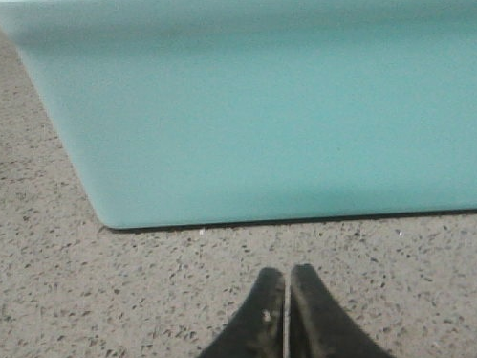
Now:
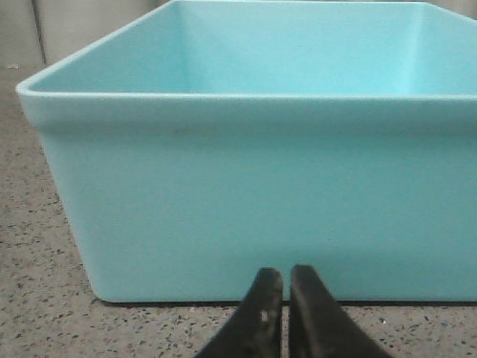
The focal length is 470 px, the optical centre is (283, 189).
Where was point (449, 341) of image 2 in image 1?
[470, 248]
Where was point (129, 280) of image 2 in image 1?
[134, 205]
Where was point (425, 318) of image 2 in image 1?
[444, 227]
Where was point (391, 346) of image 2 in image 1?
[408, 256]
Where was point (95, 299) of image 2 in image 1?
[102, 227]
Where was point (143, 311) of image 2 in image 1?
[152, 236]
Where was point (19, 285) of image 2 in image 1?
[25, 218]
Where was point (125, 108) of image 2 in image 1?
[104, 9]
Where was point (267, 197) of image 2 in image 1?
[269, 105]
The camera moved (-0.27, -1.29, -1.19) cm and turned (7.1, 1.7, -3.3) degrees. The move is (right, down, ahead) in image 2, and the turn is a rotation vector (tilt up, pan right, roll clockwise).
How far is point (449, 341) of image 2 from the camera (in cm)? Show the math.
In image 1: (470, 248)
Lens distortion: small
Corrected for the turn = (470, 248) rotated by (-7.1, -1.7, 3.3) degrees = (453, 318)
Disparity in y = 318 − 341 = -23 px
Pixels from centre = 318 − 189 = 129 px
Depth = (focal length × move down − pixels from centre × move ahead) / disparity = (470 × (-1.29) − 129 × (-1.19)) / (-23) = (-606.3 − (-153.51)) / (-23) = -452.79 / (-23) = 19.7 cm
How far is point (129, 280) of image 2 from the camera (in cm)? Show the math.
In image 1: (134, 205)
Lens distortion: small
Corrected for the turn = (134, 205) rotated by (-7.1, -1.7, 3.3) degrees = (114, 255)
Disparity in y = 255 − 280 = -25 px
Pixels from centre = 255 − 189 = 66 px
Depth = (focal length × move down − pixels from centre × move ahead) / disparity = (470 × (-1.29) − 66 × (-1.19)) / (-25) = (-606.3 − (-78.54)) / (-25) = -527.76 / (-25) = 21.1 cm
